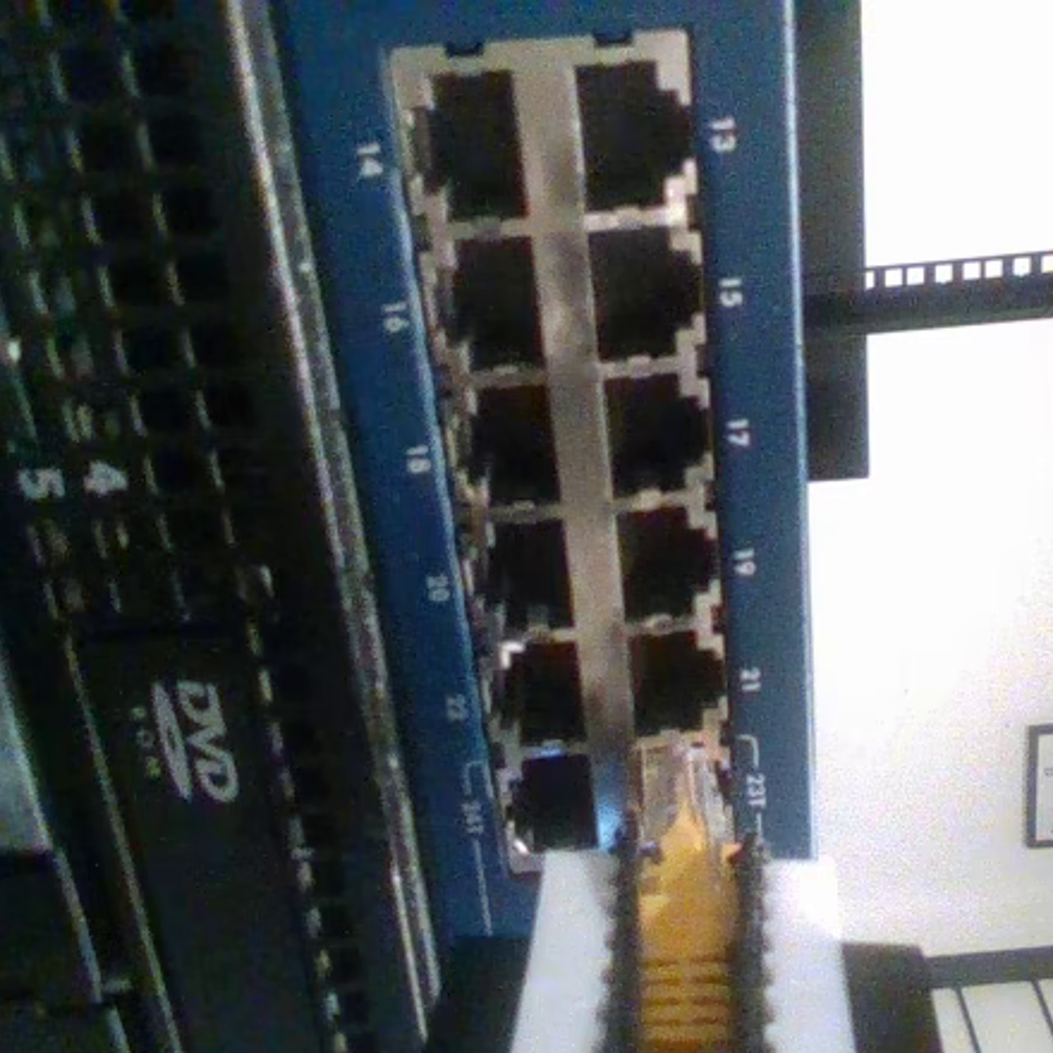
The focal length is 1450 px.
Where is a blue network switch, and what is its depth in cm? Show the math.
Position in the image: (549, 190)
Opposite edges: (358, 474), (803, 411)
Apparent span = sqrt((803 - 358)^2 + (474 - 411)^2) = 449 px
Actual span ≈ 4.3 cm
Distance from the camera = focal length * actual span / apparent span = 1450 * 4.3 / 449 = 13.9 cm
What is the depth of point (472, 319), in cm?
13.8
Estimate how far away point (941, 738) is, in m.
3.381
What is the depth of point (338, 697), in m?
0.140
